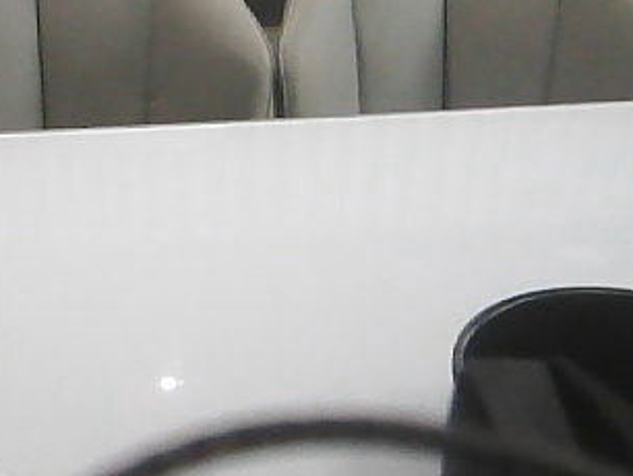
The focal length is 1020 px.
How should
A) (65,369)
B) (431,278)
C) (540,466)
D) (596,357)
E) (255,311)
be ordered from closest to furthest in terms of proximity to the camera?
(540,466), (596,357), (65,369), (255,311), (431,278)

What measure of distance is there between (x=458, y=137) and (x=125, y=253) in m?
0.357

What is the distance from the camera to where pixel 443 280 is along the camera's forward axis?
703 millimetres

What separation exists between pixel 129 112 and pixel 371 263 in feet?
1.685

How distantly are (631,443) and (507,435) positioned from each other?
0.038 feet

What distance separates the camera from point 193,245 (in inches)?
28.32

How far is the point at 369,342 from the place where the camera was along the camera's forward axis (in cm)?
62.7

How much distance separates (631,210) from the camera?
0.820 m

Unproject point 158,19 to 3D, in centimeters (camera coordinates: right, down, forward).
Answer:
(-17.4, -24.1, 110.5)

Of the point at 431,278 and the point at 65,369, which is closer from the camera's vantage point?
the point at 65,369

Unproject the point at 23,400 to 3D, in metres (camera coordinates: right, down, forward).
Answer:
(-0.160, 0.089, 0.552)

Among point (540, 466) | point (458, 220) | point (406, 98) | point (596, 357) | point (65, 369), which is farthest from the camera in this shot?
point (406, 98)

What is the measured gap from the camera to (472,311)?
0.671 m

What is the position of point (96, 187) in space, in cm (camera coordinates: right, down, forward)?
(-17.3, -4.0, 78.9)

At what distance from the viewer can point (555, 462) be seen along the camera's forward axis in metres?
0.103

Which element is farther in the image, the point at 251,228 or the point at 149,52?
the point at 149,52

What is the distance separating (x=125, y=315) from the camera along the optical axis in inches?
24.95

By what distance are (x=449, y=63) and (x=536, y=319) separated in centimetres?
78.8

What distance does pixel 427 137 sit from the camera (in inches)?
36.27

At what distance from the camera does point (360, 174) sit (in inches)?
33.18

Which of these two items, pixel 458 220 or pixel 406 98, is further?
pixel 406 98

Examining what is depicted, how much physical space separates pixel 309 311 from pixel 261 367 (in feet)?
0.231

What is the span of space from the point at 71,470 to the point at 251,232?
0.897 feet
